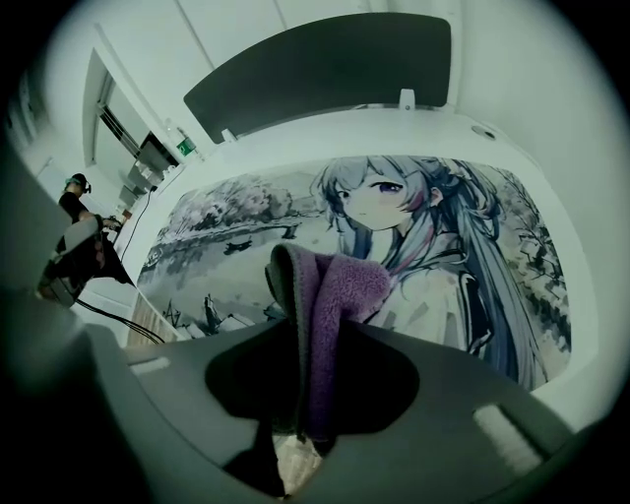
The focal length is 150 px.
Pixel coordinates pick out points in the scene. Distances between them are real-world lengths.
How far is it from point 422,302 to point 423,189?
131 mm

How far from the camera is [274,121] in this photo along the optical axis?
1.268ft

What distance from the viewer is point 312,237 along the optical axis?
0.156m

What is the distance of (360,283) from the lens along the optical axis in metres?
0.090

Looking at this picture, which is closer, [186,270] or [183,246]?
[186,270]

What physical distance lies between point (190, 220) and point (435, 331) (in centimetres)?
41.3

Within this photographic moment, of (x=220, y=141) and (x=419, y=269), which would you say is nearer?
(x=419, y=269)

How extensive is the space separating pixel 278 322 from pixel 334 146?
0.281 metres

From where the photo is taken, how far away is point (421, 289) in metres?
0.104

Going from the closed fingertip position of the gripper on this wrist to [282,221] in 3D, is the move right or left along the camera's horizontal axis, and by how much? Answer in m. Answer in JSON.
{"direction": "left", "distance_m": 0.034}

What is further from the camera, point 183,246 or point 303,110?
point 303,110

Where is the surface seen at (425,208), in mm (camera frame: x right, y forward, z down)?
(120, 137, -41)

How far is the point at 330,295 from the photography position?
0.082 meters

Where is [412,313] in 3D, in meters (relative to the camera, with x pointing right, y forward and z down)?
(0.077, 0.099, 0.053)

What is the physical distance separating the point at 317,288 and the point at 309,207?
0.386ft

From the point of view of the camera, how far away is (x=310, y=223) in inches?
6.51

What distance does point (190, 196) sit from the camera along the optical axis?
0.327 metres

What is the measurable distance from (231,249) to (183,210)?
0.275 meters

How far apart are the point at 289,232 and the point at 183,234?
0.249 meters

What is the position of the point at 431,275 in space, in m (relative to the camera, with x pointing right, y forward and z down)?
(0.099, 0.107, 0.025)

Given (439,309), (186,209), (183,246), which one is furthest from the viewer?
(186,209)

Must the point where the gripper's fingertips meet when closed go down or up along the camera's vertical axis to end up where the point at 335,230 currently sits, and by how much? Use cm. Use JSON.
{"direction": "up", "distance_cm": 6.9}

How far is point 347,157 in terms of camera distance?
211 mm

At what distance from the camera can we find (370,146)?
0.214 metres

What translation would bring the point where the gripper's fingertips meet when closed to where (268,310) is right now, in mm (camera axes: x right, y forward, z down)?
(-37, 24, 8)

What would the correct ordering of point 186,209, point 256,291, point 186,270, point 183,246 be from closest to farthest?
point 256,291 → point 186,270 → point 183,246 → point 186,209

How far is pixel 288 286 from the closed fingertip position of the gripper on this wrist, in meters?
0.030
